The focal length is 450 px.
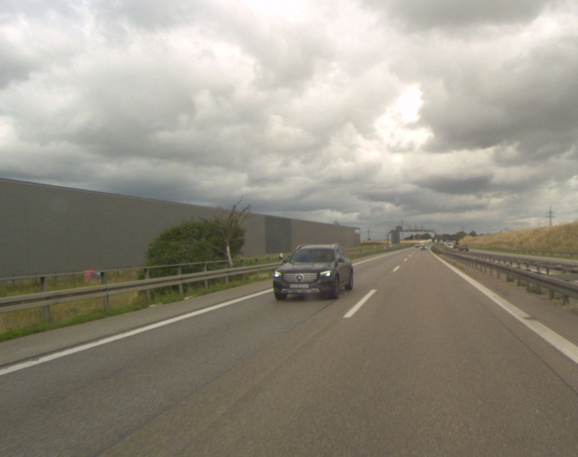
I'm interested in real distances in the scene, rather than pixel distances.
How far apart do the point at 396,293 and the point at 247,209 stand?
15258 mm

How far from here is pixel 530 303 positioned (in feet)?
35.5

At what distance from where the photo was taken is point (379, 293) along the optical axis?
1510cm

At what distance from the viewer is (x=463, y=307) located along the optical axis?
11055mm

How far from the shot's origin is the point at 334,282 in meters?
13.2

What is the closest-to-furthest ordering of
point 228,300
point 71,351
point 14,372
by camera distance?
point 14,372 → point 71,351 → point 228,300

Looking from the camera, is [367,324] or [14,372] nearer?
[14,372]

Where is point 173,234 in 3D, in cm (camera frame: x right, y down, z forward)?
(-601, 43, 2934)

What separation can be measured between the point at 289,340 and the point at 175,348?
1.92 metres

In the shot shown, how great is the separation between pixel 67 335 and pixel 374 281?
12426mm

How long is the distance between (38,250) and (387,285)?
7697cm

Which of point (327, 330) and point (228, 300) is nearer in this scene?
point (327, 330)

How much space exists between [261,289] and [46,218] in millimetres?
74653

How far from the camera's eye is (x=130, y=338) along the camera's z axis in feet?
33.8

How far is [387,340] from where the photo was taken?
776 cm

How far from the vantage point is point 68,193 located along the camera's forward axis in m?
89.6

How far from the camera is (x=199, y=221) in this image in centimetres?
3057

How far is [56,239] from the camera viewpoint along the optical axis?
8692 cm

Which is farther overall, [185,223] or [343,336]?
[185,223]

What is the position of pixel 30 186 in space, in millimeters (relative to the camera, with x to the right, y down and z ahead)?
(-36268, -5984, 82911)

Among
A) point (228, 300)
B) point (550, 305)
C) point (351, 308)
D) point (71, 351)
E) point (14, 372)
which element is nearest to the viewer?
point (14, 372)

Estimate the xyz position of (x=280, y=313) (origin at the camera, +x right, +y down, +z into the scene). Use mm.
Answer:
(-54, 2174, 12037)

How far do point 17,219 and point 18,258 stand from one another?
571cm
